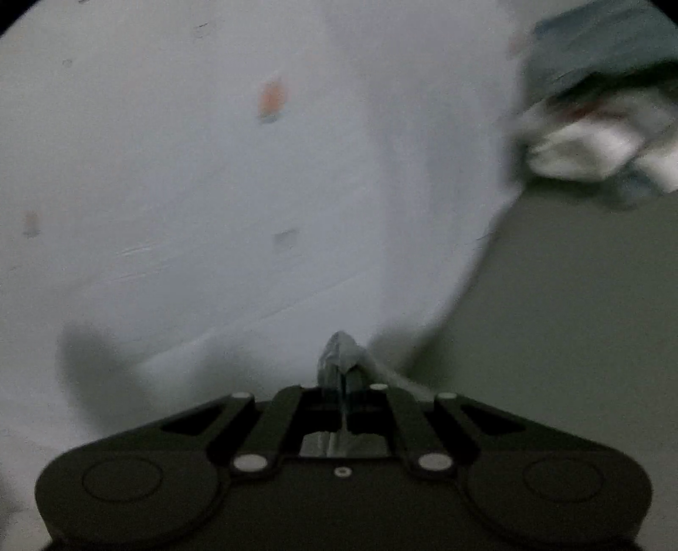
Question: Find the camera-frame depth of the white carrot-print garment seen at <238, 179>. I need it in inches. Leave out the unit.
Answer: 15.0

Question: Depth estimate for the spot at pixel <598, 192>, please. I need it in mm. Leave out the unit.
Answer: 307

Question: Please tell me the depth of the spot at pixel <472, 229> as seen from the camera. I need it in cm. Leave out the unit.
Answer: 46.5

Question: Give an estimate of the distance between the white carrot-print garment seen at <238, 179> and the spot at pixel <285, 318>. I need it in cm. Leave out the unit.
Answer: 20.3

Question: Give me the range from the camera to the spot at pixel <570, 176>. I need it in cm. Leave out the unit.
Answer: 31.3

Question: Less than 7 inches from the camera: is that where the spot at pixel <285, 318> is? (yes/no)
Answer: No

